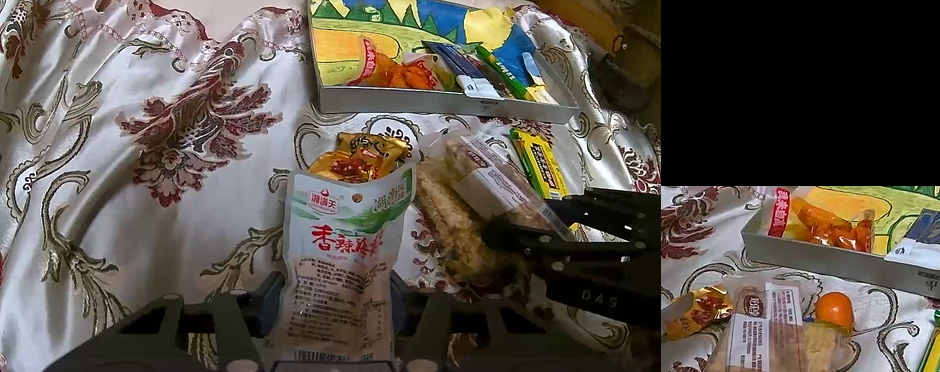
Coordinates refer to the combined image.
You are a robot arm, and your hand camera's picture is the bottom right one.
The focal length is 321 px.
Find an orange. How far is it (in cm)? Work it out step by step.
Position in the image: (834, 310)
Opposite edges: (816, 303), (853, 315)
Size in pixels = sqrt((853 - 816)^2 + (315 - 303)^2) = 39 px
Real size ≈ 2.8 cm
Depth = focal length * real size / size in pixels = 321 * 2.8 / 39 = 23.0 cm
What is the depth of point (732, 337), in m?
0.15
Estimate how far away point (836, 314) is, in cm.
22.4
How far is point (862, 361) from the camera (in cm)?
19.0
